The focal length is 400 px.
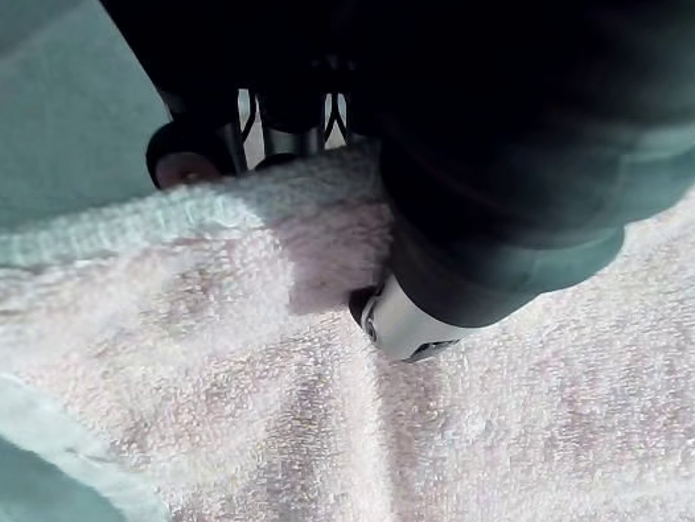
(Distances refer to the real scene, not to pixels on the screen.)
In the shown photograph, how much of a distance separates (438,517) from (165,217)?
136 mm

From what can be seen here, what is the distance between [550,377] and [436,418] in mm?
40

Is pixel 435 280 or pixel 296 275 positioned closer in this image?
pixel 435 280

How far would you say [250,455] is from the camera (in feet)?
0.454

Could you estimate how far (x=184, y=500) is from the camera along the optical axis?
148mm

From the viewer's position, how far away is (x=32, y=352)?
0.139 meters

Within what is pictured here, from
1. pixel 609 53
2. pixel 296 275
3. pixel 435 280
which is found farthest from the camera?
pixel 296 275

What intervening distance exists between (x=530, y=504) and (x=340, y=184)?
0.128 m

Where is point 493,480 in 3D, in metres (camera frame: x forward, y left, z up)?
(0.134, -0.051, -0.077)

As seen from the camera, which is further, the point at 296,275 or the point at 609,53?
the point at 296,275

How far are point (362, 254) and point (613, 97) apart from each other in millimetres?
77

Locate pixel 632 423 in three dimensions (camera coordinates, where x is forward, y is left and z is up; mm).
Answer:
(121, -93, -53)

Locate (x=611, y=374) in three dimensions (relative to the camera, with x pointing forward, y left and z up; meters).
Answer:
(0.121, -0.085, -0.036)

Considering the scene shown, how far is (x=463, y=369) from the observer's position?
0.409 ft

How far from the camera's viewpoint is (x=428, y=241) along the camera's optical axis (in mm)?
72

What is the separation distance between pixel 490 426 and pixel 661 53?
0.120 meters

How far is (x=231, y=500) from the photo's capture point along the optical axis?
146mm

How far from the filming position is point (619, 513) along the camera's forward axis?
0.432 feet

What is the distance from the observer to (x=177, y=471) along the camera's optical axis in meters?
0.144

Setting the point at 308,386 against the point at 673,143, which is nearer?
the point at 673,143

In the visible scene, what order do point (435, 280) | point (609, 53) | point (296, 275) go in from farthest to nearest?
point (296, 275) → point (435, 280) → point (609, 53)

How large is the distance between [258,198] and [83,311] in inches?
2.69

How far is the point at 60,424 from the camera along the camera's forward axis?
0.485ft
